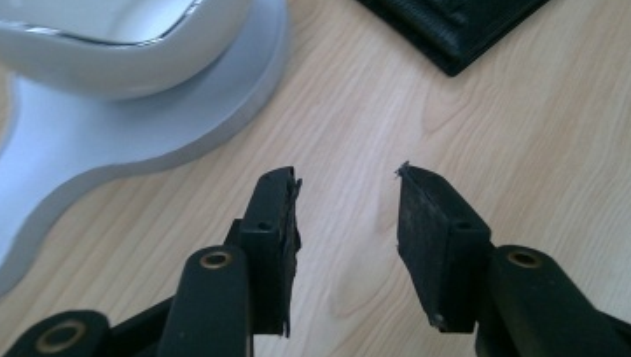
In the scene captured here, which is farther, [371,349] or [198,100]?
[198,100]

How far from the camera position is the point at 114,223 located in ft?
0.63

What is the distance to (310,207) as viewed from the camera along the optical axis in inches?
7.28

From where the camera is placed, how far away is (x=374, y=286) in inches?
6.65

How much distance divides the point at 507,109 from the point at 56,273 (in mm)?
241

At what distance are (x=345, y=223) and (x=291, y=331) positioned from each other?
54 millimetres

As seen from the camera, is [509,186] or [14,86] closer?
[509,186]

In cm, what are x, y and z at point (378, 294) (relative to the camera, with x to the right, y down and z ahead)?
(2.8, 5.1, 16.7)

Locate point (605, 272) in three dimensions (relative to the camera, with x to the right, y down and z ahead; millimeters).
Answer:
(122, 39, 160)

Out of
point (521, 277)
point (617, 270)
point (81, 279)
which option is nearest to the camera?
point (521, 277)

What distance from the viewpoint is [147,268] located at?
0.600ft

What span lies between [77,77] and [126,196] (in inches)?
2.82

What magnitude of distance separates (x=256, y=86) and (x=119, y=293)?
0.12 meters

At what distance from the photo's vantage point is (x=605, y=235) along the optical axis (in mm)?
165

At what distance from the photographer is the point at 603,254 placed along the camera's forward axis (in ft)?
0.53

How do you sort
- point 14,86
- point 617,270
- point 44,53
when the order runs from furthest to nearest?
1. point 14,86
2. point 617,270
3. point 44,53

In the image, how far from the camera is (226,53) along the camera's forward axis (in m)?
0.21

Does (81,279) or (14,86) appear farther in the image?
(14,86)

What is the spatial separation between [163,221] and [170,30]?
0.308 feet

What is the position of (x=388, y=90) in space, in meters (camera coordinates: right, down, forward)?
(0.039, -0.047, 0.203)

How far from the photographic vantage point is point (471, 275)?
0.253ft

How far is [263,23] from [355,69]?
58 millimetres

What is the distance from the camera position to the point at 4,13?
163 mm
